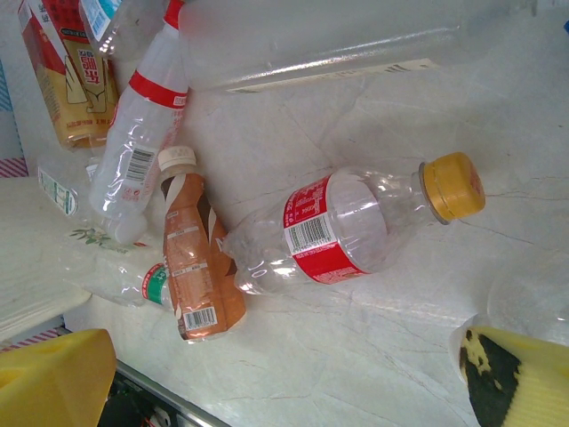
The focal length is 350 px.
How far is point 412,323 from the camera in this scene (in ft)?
0.739

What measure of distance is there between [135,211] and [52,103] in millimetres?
134

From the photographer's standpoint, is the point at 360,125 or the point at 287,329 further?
the point at 287,329

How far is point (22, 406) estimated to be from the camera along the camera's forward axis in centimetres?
6.3

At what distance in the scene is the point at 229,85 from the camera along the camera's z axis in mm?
215

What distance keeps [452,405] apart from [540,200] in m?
0.139

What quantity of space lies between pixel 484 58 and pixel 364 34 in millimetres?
67

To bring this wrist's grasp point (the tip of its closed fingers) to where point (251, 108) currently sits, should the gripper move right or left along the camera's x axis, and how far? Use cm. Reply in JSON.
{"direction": "left", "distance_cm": 2.4}

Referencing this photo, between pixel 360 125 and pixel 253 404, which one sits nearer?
pixel 360 125

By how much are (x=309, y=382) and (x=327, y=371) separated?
25 millimetres

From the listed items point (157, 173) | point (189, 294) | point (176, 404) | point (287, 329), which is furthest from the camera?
point (176, 404)

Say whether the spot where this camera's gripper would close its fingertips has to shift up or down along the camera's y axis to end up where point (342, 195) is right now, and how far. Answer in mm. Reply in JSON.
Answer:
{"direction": "up", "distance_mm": 45}

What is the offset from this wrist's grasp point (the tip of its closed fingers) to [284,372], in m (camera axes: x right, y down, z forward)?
(0.003, 0.106, 0.219)

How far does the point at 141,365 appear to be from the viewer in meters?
0.496

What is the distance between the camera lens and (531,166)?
0.555 ft

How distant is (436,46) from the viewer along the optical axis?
0.183 m

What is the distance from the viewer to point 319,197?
18.5 centimetres

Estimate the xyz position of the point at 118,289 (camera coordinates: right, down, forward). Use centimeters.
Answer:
(-16.7, 7.7, 35.9)

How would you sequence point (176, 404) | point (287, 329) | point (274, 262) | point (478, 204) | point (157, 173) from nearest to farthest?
point (478, 204) < point (274, 262) < point (287, 329) < point (157, 173) < point (176, 404)

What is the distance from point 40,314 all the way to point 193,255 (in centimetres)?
31.0

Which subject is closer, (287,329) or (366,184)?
(366,184)

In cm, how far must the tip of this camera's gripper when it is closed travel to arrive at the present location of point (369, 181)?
11.4

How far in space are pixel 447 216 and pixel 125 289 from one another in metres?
0.315

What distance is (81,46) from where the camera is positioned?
0.343 metres

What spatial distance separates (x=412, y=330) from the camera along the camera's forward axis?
0.226 m

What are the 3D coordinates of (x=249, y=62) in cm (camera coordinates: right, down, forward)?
(-1.7, -8.5, 19.5)

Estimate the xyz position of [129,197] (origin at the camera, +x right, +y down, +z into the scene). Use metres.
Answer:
(-0.144, -0.017, 0.331)
